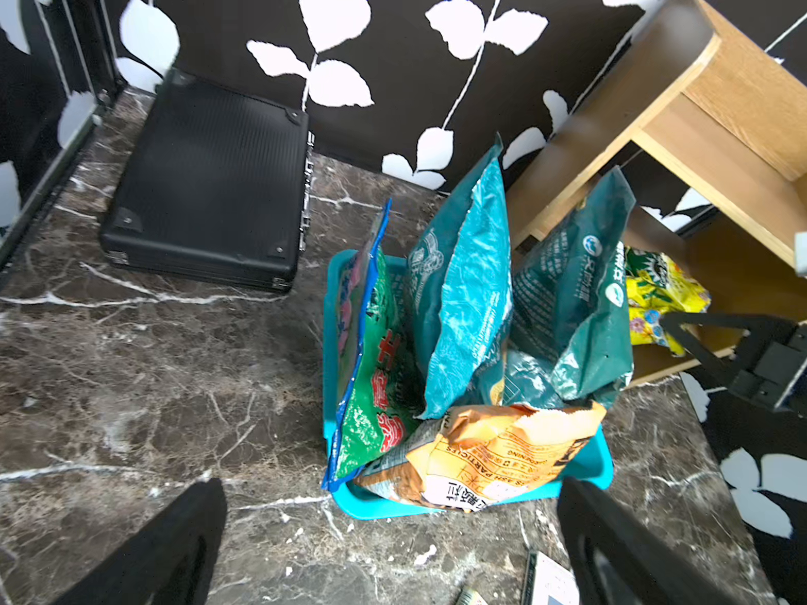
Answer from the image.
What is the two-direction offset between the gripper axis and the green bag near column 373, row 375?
16 millimeters to the left, 80 millimeters down
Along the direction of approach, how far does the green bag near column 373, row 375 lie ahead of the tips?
151 millimeters
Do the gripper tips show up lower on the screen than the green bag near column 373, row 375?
yes
